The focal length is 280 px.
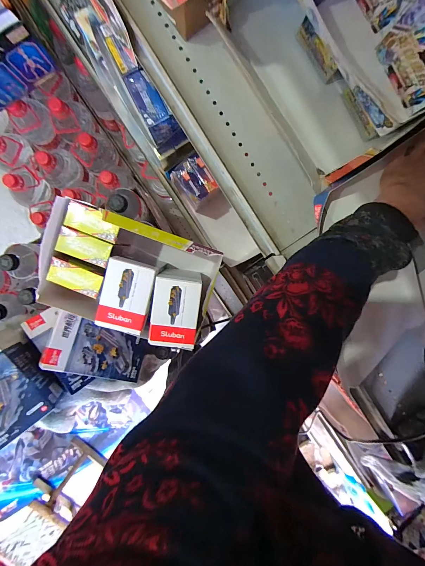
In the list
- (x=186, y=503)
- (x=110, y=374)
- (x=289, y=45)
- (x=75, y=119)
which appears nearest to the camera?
(x=186, y=503)

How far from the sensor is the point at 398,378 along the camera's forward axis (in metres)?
0.40

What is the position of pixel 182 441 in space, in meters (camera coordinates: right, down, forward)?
(-0.017, 0.089, 0.154)

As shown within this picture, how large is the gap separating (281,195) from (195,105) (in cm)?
15.5

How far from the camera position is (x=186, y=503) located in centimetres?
13.3

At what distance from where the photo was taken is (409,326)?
38.1 centimetres

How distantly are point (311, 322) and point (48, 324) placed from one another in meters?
0.42

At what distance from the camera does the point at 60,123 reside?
0.71m

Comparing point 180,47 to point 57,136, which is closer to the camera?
point 180,47

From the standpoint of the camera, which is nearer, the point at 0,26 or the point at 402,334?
the point at 402,334

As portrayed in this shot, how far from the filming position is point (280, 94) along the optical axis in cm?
34.5

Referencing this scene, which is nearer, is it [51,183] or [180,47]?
[180,47]

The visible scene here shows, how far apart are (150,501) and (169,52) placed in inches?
16.99

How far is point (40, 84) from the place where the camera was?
2.193ft

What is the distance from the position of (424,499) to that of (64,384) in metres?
0.55

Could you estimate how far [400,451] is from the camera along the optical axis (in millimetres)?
403

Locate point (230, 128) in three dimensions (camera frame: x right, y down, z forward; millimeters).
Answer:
(22, -195, 349)

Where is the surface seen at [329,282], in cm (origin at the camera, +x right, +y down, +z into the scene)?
(9.4, -0.1, 22.3)

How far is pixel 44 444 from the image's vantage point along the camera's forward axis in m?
1.23

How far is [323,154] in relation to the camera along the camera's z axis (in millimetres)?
356

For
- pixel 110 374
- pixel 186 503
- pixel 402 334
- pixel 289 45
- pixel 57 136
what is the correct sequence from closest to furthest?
1. pixel 186 503
2. pixel 289 45
3. pixel 402 334
4. pixel 110 374
5. pixel 57 136

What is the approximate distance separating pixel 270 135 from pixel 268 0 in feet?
0.47

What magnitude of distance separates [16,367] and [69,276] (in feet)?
0.50
